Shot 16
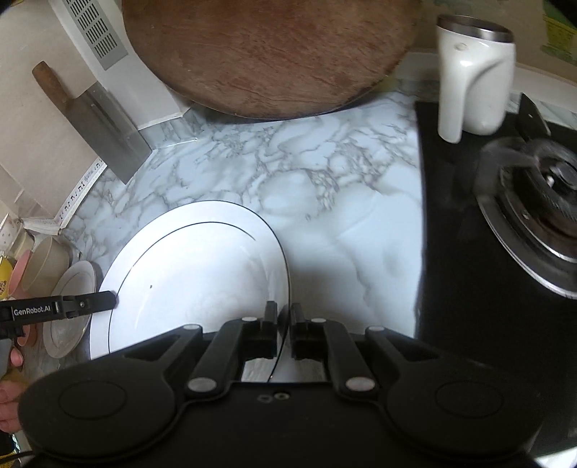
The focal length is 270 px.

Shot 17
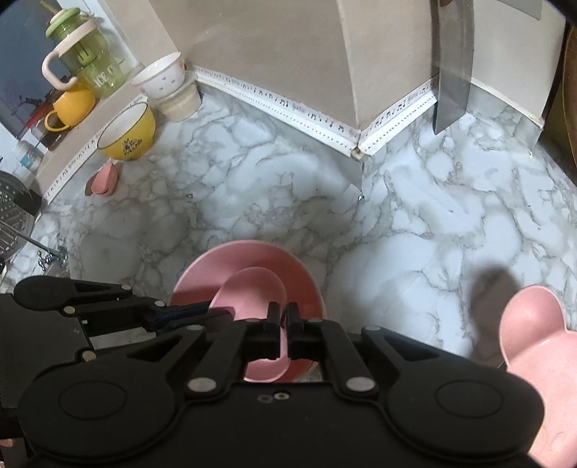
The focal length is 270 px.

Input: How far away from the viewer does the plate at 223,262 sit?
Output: 8 inches
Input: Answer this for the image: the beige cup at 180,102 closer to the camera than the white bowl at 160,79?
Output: No
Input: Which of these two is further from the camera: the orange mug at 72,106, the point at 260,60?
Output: The orange mug at 72,106
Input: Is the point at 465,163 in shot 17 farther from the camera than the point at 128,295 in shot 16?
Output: Yes
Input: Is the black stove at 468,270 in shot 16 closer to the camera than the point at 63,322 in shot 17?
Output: No
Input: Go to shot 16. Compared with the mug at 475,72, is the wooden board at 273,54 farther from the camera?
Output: Yes
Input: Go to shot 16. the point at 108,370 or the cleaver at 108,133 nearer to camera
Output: The point at 108,370
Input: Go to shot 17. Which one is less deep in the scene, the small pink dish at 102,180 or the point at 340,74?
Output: The point at 340,74
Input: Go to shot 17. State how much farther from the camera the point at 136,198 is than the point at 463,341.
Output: 8 inches
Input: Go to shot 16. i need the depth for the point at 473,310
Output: 6 inches
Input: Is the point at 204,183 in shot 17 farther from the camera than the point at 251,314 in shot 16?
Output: Yes
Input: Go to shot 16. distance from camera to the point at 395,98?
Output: 13 inches
